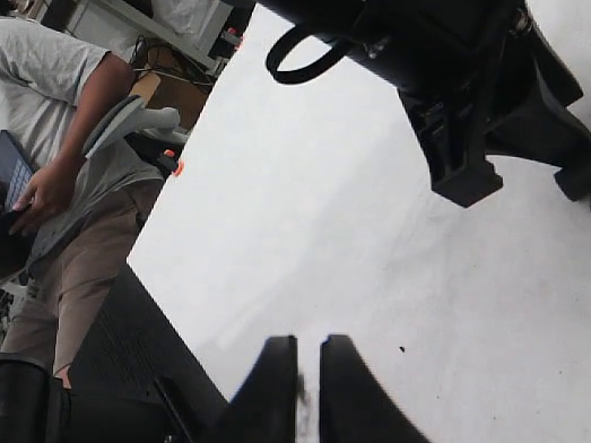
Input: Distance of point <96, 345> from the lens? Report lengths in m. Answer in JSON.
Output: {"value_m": 0.651}
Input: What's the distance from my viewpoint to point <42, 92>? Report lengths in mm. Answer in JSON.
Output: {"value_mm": 1133}
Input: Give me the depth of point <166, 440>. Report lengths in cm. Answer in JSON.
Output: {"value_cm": 44.6}
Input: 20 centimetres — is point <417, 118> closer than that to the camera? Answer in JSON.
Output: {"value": false}
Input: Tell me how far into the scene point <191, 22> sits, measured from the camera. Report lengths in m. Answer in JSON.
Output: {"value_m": 1.636}
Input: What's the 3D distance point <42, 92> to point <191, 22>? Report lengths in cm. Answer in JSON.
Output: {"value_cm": 63.5}
